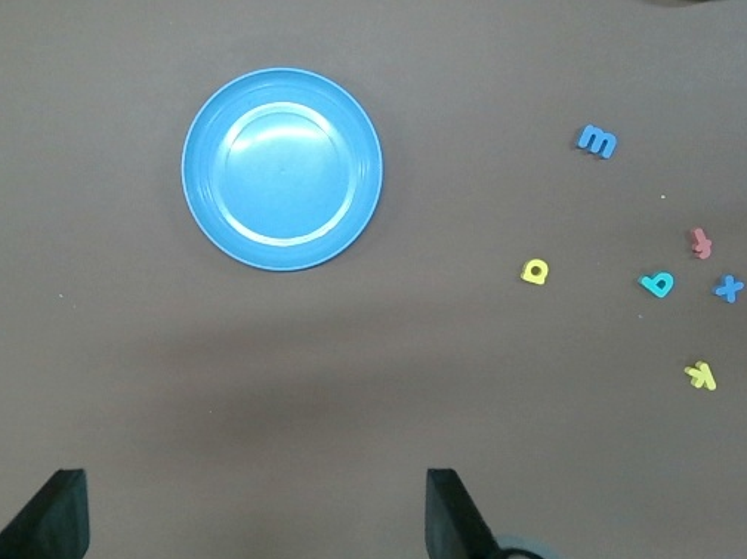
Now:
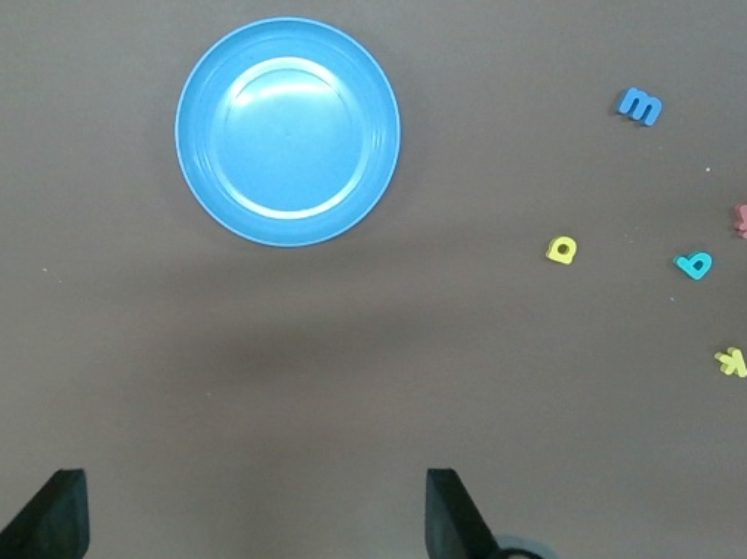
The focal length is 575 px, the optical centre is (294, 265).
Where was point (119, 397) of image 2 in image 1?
[126, 415]
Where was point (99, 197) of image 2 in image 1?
[112, 228]
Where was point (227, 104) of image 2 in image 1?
[227, 144]
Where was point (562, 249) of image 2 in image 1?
[535, 270]
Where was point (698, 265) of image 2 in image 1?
[661, 284]
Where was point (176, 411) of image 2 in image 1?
[180, 429]
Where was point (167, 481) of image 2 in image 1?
[171, 498]
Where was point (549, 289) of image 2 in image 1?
[525, 308]
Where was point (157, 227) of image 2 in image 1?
[164, 255]
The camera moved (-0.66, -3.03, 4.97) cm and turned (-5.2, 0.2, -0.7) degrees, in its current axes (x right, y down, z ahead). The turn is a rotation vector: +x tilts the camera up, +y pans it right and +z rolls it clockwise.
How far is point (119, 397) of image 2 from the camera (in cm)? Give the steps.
Match in image 1: (126, 415)
Lens distortion: small
Without the rotation = (126, 415) rotated by (5.2, -0.2, 0.7) degrees = (126, 359)
Disparity in y = 359 - 397 = -38 px
Pixels from centre = 359 - 265 = 94 px
Depth = (focal length · move down - pixels from centre · move ahead) / disparity = (575 · (-3.03) - 94 · 4.97) / (-38) = (-1742.25 - 467.18) / (-38) = -2209.43 / (-38) = 58.1 cm
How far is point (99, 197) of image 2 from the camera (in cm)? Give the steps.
Match in image 1: (112, 228)
Lens distortion: small
Without the rotation = (112, 228) rotated by (5.2, -0.2, 0.7) degrees = (109, 173)
Disparity in y = 173 - 197 = -24 px
Pixels from centre = 173 - 265 = -92 px
Depth = (focal length · move down - pixels from centre · move ahead) / disparity = (575 · (-3.03) - (-92) · 4.97) / (-24) = (-1742.25 - (-457.24)) / (-24) = -1285.01 / (-24) = 53.5 cm
